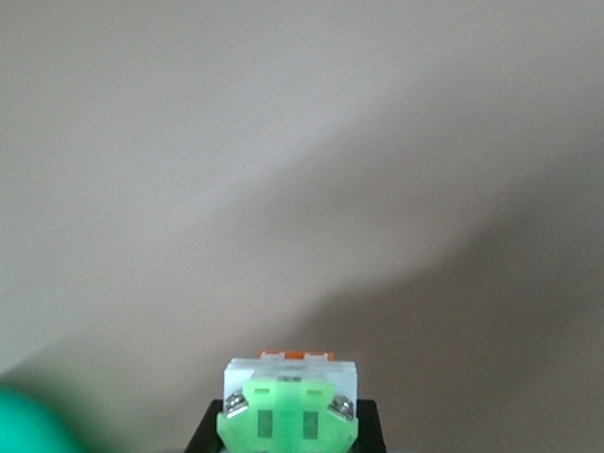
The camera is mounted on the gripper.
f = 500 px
Quick one: depth of the spot at x=424, y=201? [centimetres] Reply in plain English.
The spot at x=424, y=201 has a depth from the camera of 21.7 centimetres.
Could you estimate how far the spot at x=534, y=356 is from the camera? [centimetres] Reply in plain English.
The depth of the spot at x=534, y=356 is 22.4 centimetres.
What depth would a depth sensor at the camera report for the spot at x=520, y=252? [centimetres] Reply in plain English.
From where the picture was taken, the spot at x=520, y=252 is about 21.7 centimetres away.
Work out how far the spot at x=8, y=440 is from the camera's viewpoint. [centimetres] Reply in plain English.
The distance from the camera to the spot at x=8, y=440 is 24.4 centimetres.
Looking at this photo, what's the depth of the spot at x=378, y=365? [centimetres] Reply in plain English.
Seen from the camera, the spot at x=378, y=365 lies at a depth of 23.2 centimetres.
